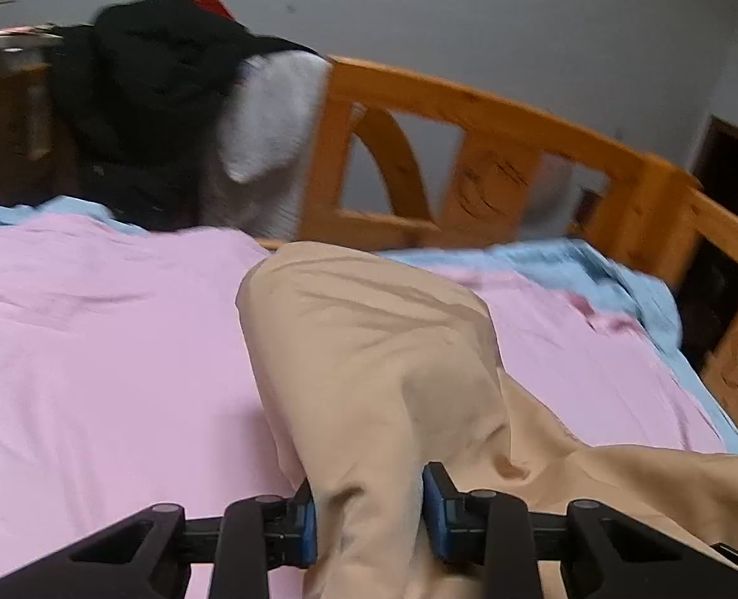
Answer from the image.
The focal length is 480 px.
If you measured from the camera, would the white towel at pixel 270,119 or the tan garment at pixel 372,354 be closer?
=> The tan garment is closer to the camera.
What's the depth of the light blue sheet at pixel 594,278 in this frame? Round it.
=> I'd say 64 centimetres.
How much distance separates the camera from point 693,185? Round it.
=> Somewhere near 59 centimetres.
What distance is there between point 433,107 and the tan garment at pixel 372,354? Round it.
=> That's roughly 46 centimetres.
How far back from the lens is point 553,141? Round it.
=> Maybe 58 centimetres.
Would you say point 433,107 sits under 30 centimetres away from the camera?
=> No.
